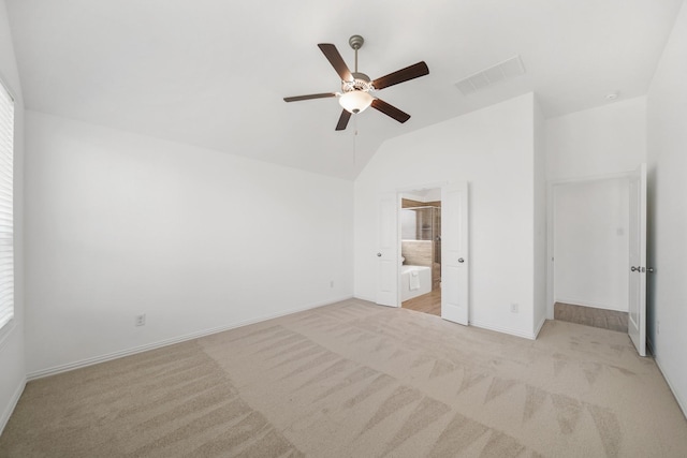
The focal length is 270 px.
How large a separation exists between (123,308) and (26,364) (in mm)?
775

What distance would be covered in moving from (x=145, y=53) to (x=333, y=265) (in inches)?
155

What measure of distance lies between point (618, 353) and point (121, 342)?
5410 mm

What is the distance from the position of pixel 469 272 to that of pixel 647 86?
9.78 ft

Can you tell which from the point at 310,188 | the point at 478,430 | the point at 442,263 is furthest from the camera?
the point at 310,188

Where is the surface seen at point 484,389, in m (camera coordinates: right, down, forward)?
(1.20, 1.37, 2.26)

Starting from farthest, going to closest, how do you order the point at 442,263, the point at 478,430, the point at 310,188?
1. the point at 310,188
2. the point at 442,263
3. the point at 478,430

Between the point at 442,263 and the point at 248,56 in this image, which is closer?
the point at 248,56

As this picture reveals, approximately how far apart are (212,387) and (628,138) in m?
5.62

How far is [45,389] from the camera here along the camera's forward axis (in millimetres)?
2285

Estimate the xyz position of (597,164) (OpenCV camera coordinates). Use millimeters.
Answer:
(3497, -887, 3654)

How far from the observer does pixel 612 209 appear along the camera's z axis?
14.5 ft

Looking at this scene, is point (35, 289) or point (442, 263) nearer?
point (35, 289)

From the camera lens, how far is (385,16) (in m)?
2.11

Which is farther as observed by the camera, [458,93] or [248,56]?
[458,93]

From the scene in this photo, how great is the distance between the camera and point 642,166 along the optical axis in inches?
110

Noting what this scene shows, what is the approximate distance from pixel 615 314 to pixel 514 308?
2241mm

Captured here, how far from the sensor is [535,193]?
11.0ft

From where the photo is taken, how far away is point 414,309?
15.2ft

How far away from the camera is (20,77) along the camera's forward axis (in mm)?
2234

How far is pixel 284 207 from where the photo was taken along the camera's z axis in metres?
4.46

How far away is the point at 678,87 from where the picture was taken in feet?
7.08

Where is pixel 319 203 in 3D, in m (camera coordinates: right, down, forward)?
(-0.45, -0.48, 4.96)
